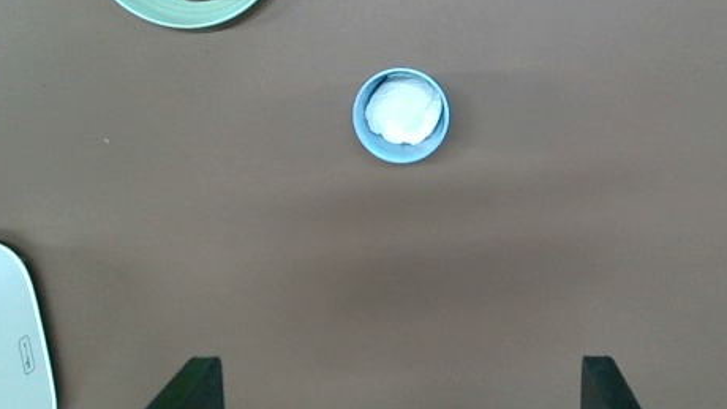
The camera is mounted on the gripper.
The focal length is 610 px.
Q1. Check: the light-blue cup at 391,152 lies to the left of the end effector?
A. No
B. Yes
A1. B. Yes

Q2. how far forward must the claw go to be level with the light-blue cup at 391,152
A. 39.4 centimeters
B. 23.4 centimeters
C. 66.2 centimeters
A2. A. 39.4 centimeters

